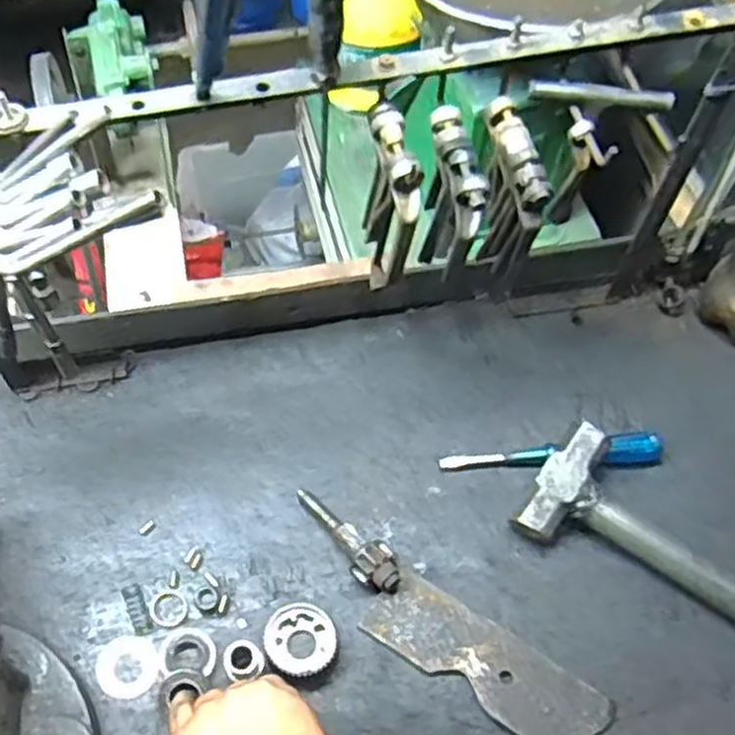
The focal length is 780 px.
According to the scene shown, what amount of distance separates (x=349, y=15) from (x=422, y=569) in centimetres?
69.6

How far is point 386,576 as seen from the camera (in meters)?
0.663

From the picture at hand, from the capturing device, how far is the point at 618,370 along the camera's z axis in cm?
83.0

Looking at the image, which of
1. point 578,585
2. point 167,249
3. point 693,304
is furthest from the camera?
point 167,249

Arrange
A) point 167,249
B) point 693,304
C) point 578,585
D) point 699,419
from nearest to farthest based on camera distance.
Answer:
point 578,585
point 699,419
point 693,304
point 167,249

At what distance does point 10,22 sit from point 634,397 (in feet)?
7.760

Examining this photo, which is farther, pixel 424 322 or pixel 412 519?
pixel 424 322

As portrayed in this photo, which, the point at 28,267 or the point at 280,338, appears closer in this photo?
the point at 28,267

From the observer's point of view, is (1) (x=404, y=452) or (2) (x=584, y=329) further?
(2) (x=584, y=329)

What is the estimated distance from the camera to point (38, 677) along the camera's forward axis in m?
0.583

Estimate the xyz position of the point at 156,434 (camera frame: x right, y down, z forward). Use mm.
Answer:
(-216, 68, 770)

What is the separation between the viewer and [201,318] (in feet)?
2.651

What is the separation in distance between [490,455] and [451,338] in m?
0.153

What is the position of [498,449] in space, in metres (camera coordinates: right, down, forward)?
(0.125, 0.082, 0.782)

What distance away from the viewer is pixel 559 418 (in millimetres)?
795

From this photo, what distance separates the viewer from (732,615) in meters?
0.674

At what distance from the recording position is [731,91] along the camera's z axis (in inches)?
26.30

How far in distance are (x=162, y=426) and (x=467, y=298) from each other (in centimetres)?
35.9

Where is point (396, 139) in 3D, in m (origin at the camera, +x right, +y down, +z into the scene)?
(0.018, -0.163, 0.582)

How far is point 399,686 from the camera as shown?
25.09 inches

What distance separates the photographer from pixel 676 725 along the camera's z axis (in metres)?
0.638

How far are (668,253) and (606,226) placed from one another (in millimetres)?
182

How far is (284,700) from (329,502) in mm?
229
